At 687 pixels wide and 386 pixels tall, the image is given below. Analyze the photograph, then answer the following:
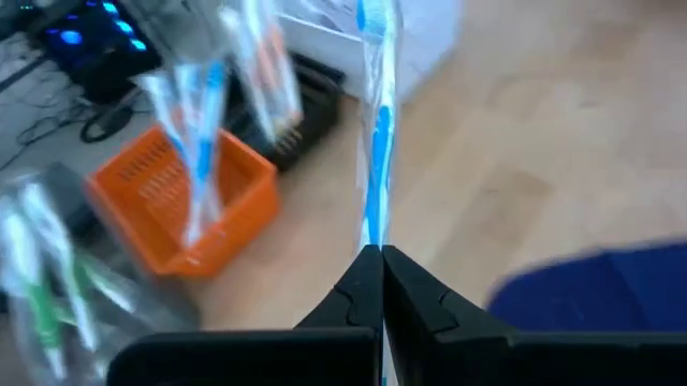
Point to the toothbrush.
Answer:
(376, 238)

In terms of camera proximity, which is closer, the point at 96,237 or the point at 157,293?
the point at 157,293

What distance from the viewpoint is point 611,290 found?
221 millimetres

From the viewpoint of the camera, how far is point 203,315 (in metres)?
0.274

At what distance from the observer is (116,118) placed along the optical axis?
198.6 centimetres

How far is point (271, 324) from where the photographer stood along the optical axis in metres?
0.259

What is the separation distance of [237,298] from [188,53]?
235.5 cm

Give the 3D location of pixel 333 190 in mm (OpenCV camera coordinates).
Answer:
(-12, -6, 313)

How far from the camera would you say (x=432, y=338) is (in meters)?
0.060

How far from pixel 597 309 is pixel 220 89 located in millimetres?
330

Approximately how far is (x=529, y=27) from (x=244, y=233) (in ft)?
1.196

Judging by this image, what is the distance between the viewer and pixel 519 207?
10.45 inches

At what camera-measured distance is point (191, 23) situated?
2.421 metres

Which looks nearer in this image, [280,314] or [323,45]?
[280,314]

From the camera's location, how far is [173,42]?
2.324 meters

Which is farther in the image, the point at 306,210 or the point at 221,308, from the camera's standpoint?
the point at 306,210

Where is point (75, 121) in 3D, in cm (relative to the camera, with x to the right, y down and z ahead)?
(-162.8, -45.1, 206.8)

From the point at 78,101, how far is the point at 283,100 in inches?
98.23
